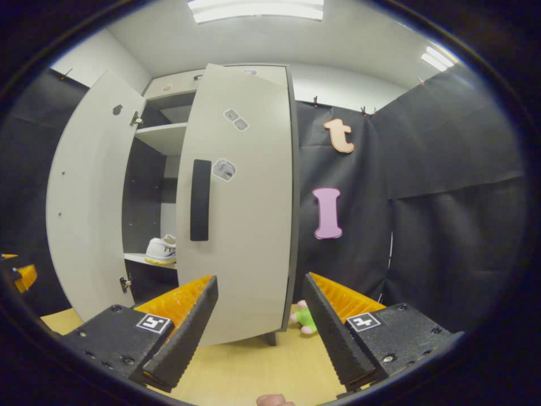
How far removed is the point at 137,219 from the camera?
0.487 m

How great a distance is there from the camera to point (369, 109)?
1.050m

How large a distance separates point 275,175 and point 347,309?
1.184ft

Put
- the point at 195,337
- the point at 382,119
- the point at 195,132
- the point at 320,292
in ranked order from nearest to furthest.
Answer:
the point at 195,337
the point at 320,292
the point at 195,132
the point at 382,119

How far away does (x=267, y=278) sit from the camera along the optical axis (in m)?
0.400

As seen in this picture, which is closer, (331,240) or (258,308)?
(258,308)

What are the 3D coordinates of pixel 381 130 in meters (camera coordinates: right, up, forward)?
(0.760, 0.554, 0.958)

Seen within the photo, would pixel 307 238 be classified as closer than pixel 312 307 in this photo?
No

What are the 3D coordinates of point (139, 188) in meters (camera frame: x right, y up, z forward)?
(-0.447, 0.060, 0.498)

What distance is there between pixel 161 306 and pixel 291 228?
0.365m

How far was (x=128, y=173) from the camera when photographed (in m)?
0.426

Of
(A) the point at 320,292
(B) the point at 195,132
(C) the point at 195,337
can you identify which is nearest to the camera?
(C) the point at 195,337

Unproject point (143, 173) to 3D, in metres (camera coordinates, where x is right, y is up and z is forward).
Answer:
(-0.447, 0.121, 0.516)

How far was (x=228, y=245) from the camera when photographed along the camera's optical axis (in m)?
0.366

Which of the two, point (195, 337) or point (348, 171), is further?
point (348, 171)

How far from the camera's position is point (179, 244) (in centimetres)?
32.6

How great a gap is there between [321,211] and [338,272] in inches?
16.79

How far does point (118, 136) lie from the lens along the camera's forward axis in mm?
340

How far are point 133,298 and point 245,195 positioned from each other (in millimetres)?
533

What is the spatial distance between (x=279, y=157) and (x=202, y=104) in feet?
0.806

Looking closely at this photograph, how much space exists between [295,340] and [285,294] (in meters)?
0.375

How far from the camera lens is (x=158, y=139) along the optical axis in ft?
1.645

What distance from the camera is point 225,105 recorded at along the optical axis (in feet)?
1.220
